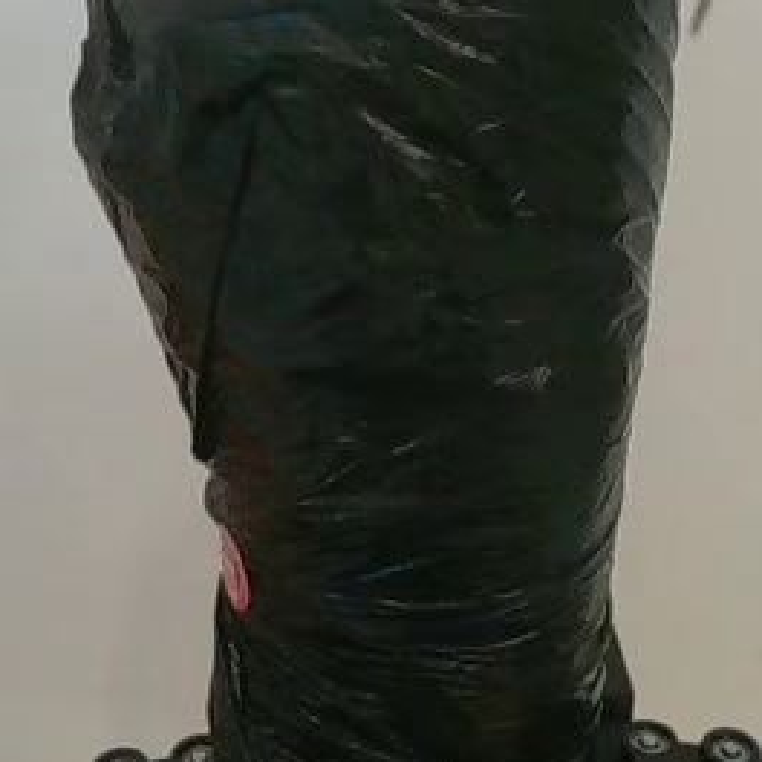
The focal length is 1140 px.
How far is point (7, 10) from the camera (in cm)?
23.4
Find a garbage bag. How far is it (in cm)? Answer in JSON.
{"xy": [376, 93], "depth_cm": 9.2}
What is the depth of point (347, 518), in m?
0.112
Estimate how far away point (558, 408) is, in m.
0.110
